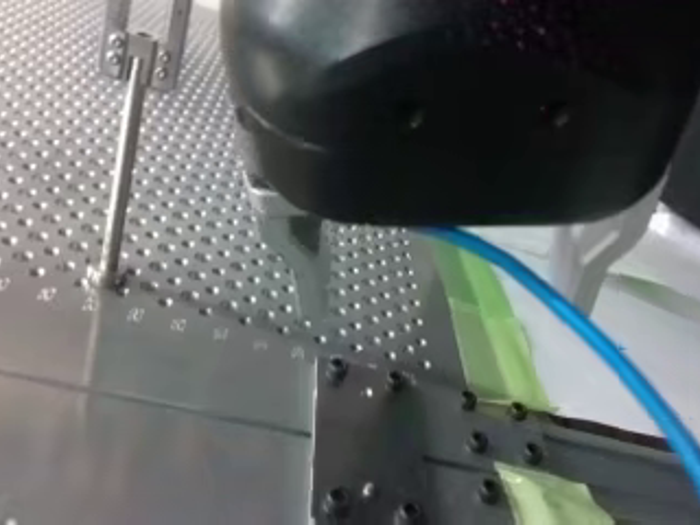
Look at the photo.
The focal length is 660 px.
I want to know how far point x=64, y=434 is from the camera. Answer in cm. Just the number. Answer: 25.4
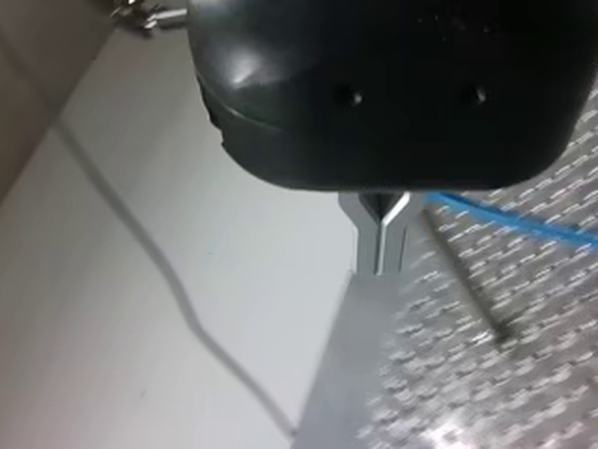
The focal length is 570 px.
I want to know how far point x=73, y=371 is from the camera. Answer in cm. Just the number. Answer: 156.3
